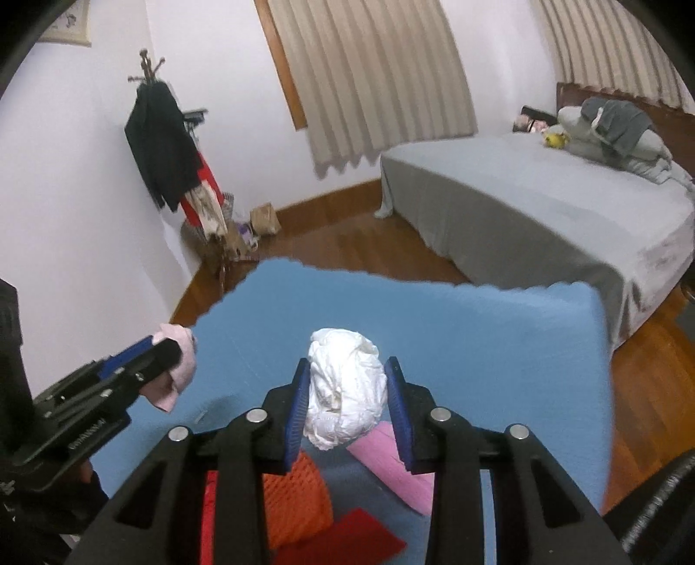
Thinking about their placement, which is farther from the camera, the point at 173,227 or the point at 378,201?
the point at 378,201

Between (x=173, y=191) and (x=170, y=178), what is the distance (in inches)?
3.13

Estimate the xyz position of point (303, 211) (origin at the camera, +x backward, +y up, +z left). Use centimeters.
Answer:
(-229.4, 76.3, 40.1)

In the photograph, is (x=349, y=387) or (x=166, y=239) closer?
(x=349, y=387)

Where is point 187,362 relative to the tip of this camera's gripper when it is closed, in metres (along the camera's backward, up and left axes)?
(-0.032, -0.010, 0.115)

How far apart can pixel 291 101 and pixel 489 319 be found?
7.415 feet

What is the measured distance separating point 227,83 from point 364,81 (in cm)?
114.4

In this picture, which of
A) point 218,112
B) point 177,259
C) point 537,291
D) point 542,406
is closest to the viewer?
point 542,406

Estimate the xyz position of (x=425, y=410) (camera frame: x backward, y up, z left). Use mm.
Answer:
(-85, -39, -27)

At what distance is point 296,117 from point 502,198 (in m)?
1.87

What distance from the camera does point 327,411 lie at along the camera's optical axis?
4.39 inches

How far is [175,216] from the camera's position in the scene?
1.50 metres

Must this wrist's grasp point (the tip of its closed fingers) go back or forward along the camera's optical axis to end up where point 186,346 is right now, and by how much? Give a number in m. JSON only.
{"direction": "forward", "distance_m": 0.034}

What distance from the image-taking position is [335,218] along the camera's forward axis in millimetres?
2218

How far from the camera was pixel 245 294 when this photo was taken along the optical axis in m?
0.47

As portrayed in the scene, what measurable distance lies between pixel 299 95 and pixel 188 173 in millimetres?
1223

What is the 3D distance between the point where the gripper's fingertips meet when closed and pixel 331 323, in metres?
0.21

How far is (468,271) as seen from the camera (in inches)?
41.35

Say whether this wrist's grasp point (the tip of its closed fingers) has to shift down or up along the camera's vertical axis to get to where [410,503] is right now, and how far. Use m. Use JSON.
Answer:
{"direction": "down", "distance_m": 0.108}

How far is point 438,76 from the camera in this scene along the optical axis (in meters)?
1.68

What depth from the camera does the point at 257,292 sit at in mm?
459

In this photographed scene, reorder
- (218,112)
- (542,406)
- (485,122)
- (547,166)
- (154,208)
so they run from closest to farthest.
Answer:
(542,406), (547,166), (154,208), (218,112), (485,122)

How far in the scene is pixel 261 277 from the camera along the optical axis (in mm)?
505

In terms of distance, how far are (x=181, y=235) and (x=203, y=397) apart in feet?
5.51

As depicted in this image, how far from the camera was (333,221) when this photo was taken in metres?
2.16

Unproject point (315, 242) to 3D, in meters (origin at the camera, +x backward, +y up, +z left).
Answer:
(-1.911, 0.394, 0.237)

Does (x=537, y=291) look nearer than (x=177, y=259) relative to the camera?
Yes
